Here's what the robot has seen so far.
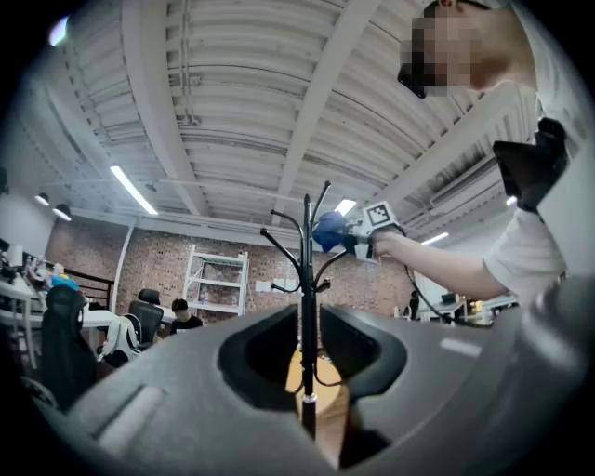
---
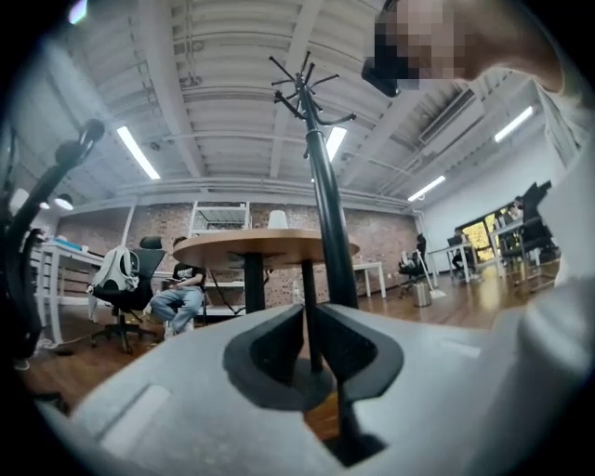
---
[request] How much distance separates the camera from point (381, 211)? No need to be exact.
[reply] 11 feet
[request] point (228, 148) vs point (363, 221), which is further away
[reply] point (363, 221)
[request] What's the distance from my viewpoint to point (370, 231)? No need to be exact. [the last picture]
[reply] 10 feet
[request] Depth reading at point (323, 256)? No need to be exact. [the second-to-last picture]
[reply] 10 feet
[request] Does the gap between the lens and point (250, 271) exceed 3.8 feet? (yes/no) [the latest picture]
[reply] no
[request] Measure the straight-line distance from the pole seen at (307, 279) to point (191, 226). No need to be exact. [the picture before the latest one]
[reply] 10 feet
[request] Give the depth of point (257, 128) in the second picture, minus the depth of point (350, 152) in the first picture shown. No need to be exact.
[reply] 1 foot
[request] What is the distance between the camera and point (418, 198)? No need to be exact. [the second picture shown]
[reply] 9 feet
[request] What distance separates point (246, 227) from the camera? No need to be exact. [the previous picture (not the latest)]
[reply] 8 feet
